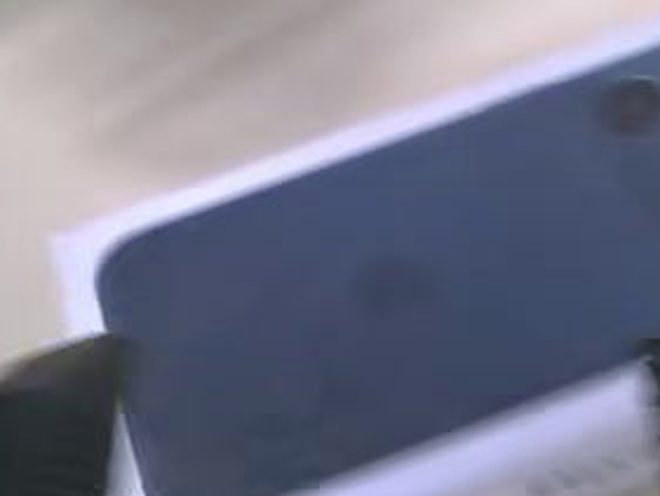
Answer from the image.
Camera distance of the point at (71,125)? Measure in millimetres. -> 279
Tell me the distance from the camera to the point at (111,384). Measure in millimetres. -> 91
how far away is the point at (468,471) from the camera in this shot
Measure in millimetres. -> 153
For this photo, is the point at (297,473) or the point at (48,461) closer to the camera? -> point at (48,461)
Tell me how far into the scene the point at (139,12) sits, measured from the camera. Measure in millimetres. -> 309
